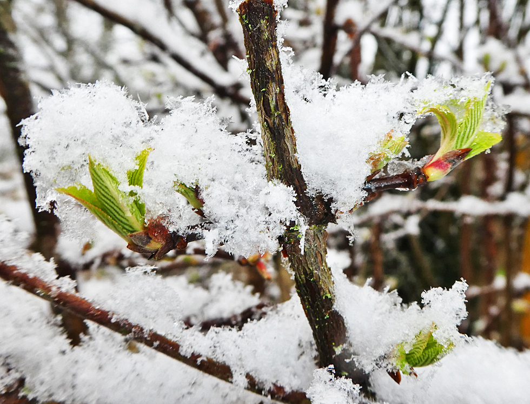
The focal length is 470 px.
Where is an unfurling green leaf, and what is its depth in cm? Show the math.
Location: (125, 209)
Opposite edges: (88, 167), (168, 251)
Size in pixels = √((168 - 88)² + (251 - 167)²) = 116 px
Real size ≈ 2.8 cm
Distance from the camera = focal length × real size / size in pixels = 470 × 2.8 / 116 = 11.3 cm
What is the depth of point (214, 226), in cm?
12.1
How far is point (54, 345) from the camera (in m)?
0.144
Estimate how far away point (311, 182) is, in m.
0.123
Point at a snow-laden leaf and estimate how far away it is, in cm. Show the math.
Location: (459, 133)
Opposite edges: (432, 180), (488, 81)
Size in pixels = √((488 - 432)² + (180 - 81)²) = 114 px
Real size ≈ 3.2 cm
Distance from the camera = focal length × real size / size in pixels = 470 × 3.2 / 114 = 13.2 cm
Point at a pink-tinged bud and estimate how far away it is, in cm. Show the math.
Location: (444, 164)
Opposite edges: (425, 175), (470, 148)
Size in pixels = √((470 - 425)² + (175 - 148)²) = 52 px
Real size ≈ 1.5 cm
Distance from the camera = focal length × real size / size in pixels = 470 × 1.5 / 52 = 13.6 cm
